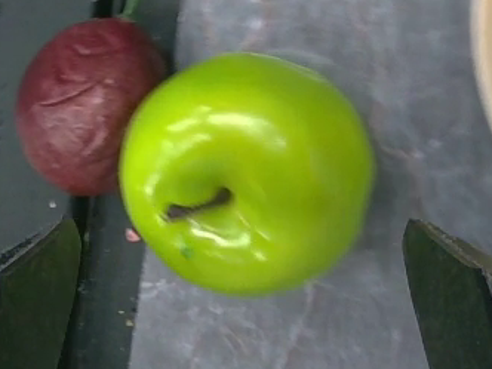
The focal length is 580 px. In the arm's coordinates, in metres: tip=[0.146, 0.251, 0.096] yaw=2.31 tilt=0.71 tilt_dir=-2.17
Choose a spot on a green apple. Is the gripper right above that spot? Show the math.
Green apple: at (248, 163)
Spot straight below the gripper: (252, 224)
Offset right in the image ≈ -0.002 m
Offset up in the image ≈ 0.018 m
Image right, in the arm's axes = (cos(yaw), sin(yaw)) = (cos(2.31), sin(2.31)) = (-0.674, 0.739)
Image up, in the arm's axes = (-sin(yaw), cos(yaw)) = (-0.739, -0.674)
Move = offset right · image right + offset up · image up = -0.002 · (-0.674, 0.739) + 0.018 · (-0.739, -0.674) = (-0.012, -0.014) m
New position = tip + move = (0.146, 0.251) + (-0.012, -0.014) = (0.134, 0.237) m
Distance to move = √((-0.012)² + (-0.014)²) = 0.018 m
Lined up (within 0.02 m)? 0.018 < 0.02, so yes
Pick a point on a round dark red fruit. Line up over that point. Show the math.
Round dark red fruit: at (94, 71)
Spot straight below the gripper: (252, 224)
Offset right in the image ≈ -0.060 m
Offset up in the image ≈ 0.043 m
Image right, in the arm's axes = (cos(yaw), sin(yaw)) = (cos(2.31), sin(2.31)) = (-0.674, 0.739)
Image up, in the arm's axes = (-sin(yaw), cos(yaw)) = (-0.739, -0.674)
Move = offset right · image right + offset up · image up = -0.060 · (-0.674, 0.739) + 0.043 · (-0.739, -0.674) = (0.009, -0.073) m
New position = tip + move = (0.146, 0.251) + (0.009, -0.073) = (0.155, 0.178) m
Distance to move = √(0.009² + (-0.073)²) = 0.074 m
Lined up to begin with (within 0.02 m)? 0.074 ≥ 0.02, so no
